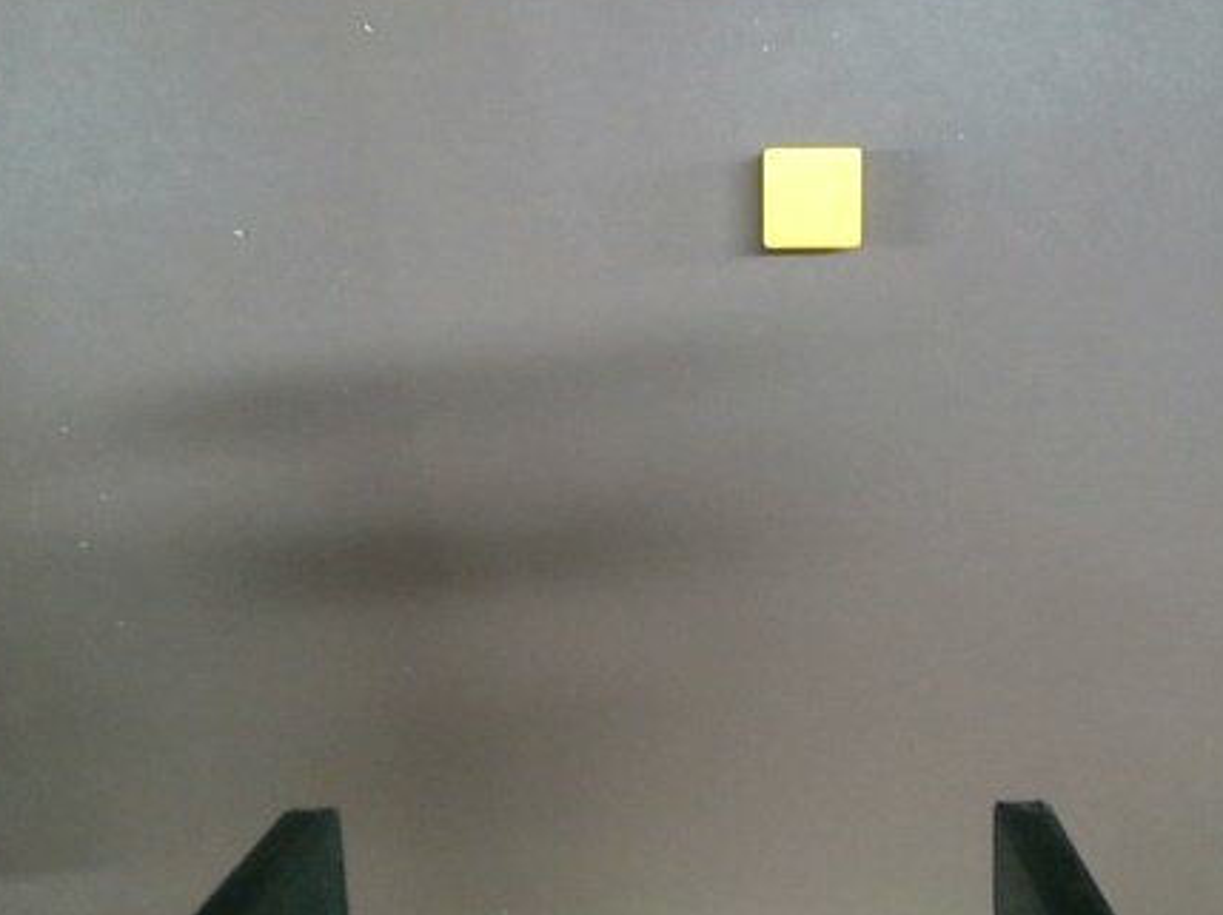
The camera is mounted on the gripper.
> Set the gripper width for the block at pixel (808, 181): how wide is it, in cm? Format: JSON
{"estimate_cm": 5.0}
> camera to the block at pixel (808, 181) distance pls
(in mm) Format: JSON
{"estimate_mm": 557}
